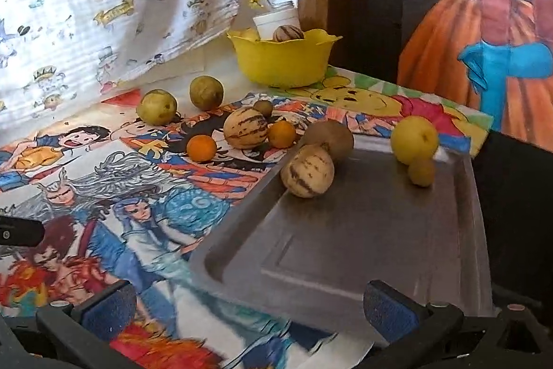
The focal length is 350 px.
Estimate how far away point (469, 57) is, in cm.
68.2
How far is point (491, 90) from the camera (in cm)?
67.8
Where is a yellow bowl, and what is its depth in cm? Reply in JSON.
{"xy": [283, 57], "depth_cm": 56.3}
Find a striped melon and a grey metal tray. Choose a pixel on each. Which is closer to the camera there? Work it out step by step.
Striped melon: pixel (246, 127), depth ~ 39.1 cm
Grey metal tray: pixel (364, 245), depth ~ 26.2 cm
Depths: 26.2 < 39.1
Closer to the camera: grey metal tray
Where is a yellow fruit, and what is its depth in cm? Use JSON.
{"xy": [414, 140], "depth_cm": 33.1}
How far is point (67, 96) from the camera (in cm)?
45.6
